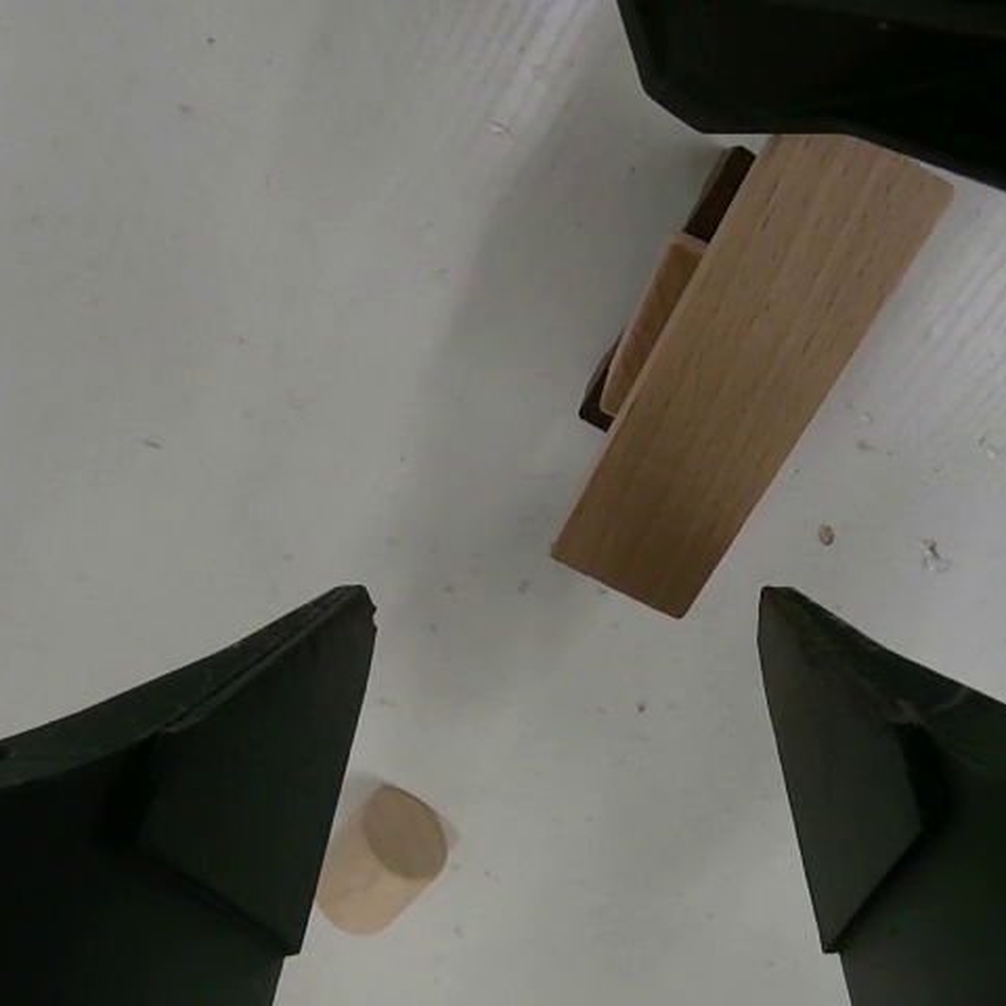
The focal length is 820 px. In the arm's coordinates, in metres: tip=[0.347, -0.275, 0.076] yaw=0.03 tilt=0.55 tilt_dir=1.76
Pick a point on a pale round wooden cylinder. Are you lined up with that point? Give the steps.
Pale round wooden cylinder: pixel (386, 854)
Going straight down, the gripper lands at: (590, 497)
Gap right in the image ~ -0.056 m
Gap up in the image ~ -0.099 m
Image right, in the arm's axes = (cos(yaw), sin(yaw)) = (cos(0.03), sin(0.03)) = (1.000, 0.030)
Image up, in the arm's axes = (-sin(yaw), cos(yaw)) = (-0.030, 1.000)
Move = gap right * image right + gap up * image up = -0.056 * (1.000, 0.030) + (-0.099) * (-0.030, 1.000) = (-0.053, -0.101) m
Goal = tip + move = (0.347, -0.275) + (-0.053, -0.101) = (0.294, -0.376) m
Length of the move = sqrt((-0.053)**2 + (-0.101)**2) = 0.114 m
Lined up (within 0.02 m)? 0.114 >= 0.02, so no
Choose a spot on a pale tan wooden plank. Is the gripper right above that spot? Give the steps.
Pale tan wooden plank: pixel (824, 229)
Going straight down, the gripper lands at: (590, 497)
Gap right in the image ~ 0.040 m
Gap up in the image ~ 0.064 m
Image right, in the arm's axes = (cos(yaw), sin(yaw)) = (cos(0.03), sin(0.03)) = (1.000, 0.030)
Image up, in the arm's axes = (-sin(yaw), cos(yaw)) = (-0.030, 1.000)
Move = gap right * image right + gap up * image up = 0.040 * (1.000, 0.030) + 0.064 * (-0.030, 1.000) = (0.038, 0.065) m
Goal = tip + move = (0.347, -0.275) + (0.038, 0.065) = (0.385, -0.210) m
Length of the move = sqrt(0.038**2 + 0.065**2) = 0.075 m
Lined up (within 0.02 m)? 0.075 >= 0.02, so no
